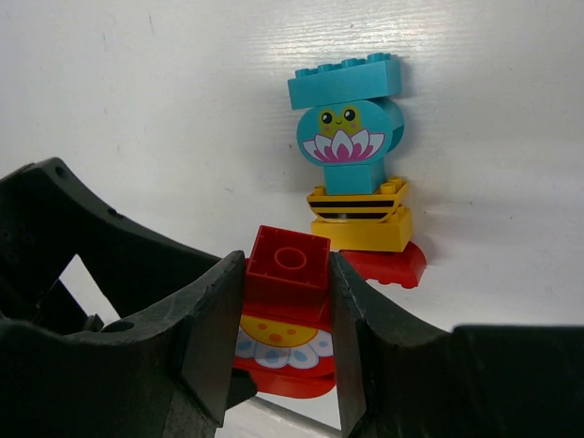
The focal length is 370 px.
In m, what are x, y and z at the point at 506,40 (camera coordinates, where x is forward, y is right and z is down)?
(0.196, 0.117, -0.097)

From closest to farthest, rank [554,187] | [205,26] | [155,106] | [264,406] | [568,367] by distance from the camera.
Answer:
[568,367], [554,187], [205,26], [155,106], [264,406]

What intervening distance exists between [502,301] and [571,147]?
10.7 centimetres

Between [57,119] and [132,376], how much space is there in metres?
0.458

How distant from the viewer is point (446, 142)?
0.748 ft

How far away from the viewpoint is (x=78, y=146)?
0.415 meters

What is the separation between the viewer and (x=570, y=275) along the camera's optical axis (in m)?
0.219

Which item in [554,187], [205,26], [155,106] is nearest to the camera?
[554,187]

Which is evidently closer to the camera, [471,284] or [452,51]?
[452,51]

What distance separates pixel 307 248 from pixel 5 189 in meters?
0.133

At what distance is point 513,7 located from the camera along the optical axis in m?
0.189

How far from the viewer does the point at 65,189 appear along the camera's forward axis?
0.177m

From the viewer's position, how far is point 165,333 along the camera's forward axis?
68mm

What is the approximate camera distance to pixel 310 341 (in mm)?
152

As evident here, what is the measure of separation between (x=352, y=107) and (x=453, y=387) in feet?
0.658

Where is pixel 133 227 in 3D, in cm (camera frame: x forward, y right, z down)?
(19.6, -8.4, 0.4)

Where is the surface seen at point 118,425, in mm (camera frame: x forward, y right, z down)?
(55, -26, 30)

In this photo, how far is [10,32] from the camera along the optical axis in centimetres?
40.3

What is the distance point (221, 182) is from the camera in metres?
0.328

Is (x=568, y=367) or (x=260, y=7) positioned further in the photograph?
(x=260, y=7)

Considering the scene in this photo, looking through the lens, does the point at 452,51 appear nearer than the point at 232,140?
Yes

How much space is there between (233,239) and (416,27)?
22.6 centimetres

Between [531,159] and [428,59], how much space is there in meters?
0.084
